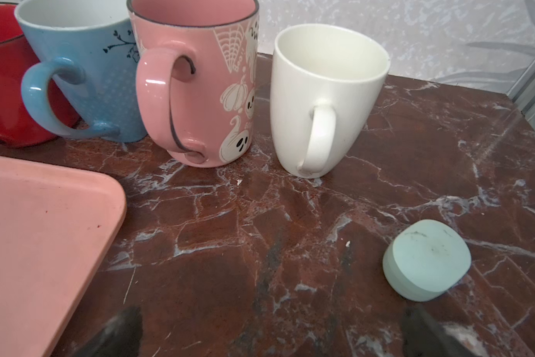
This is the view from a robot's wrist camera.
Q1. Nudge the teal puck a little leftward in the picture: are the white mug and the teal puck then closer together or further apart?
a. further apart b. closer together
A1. b.

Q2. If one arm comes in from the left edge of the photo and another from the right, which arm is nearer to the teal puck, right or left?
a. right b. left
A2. a.

